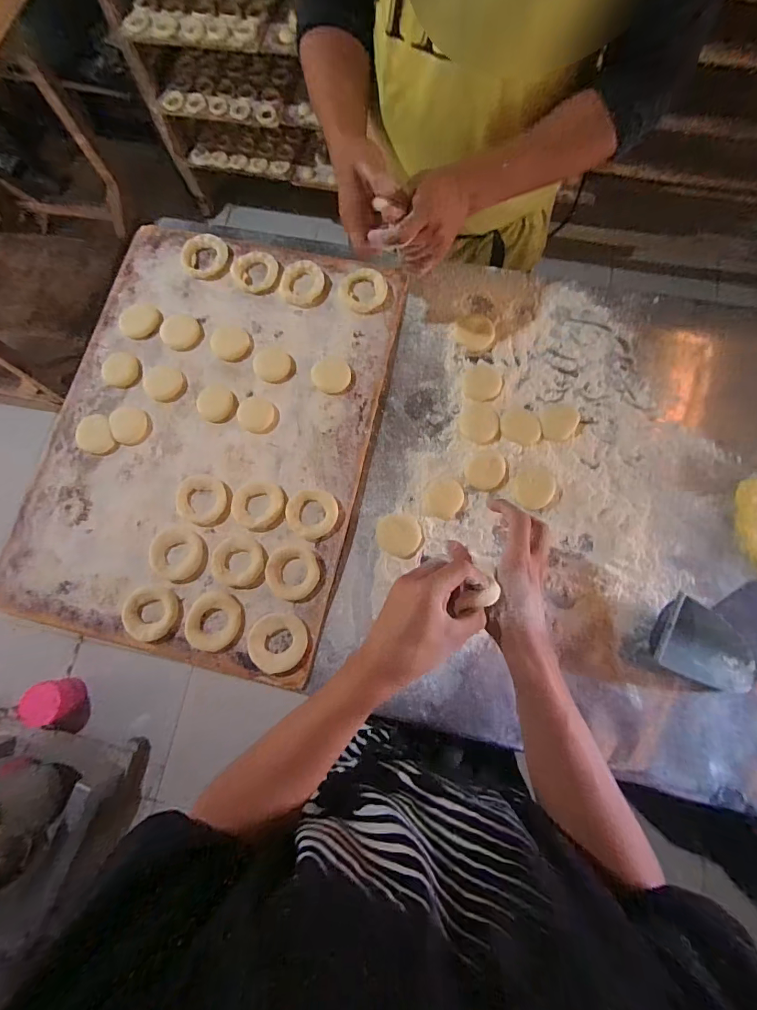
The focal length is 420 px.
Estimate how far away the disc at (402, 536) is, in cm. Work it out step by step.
Edge pixels: (375, 536), (423, 536)
Physical size ≈ 6.2 cm
Apparent size = 423 − 375 = 48 px
Distance = focal length × physical size / apparent size = 420 × 6.2 / 48 = 54.2 cm
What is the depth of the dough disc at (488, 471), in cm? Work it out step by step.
Edge pixels: (464, 471), (507, 471)
Physical size ≈ 5.7 cm
Apparent size = 507 − 464 = 43 px
Distance = focal length × physical size / apparent size = 420 × 5.7 / 43 = 55.7 cm
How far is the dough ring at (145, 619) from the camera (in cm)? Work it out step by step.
Edge pixels: (120, 614), (181, 614)
Physical size ≈ 7.4 cm
Apparent size = 181 − 120 = 61 px
Distance = focal length × physical size / apparent size = 420 × 7.4 / 61 = 51.0 cm
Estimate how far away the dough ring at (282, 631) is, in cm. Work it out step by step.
Edge pixels: (246, 644), (309, 644)
Physical size ≈ 7.5 cm
Apparent size = 309 − 246 = 63 px
Distance = focal length × physical size / apparent size = 420 × 7.5 / 63 = 50.0 cm
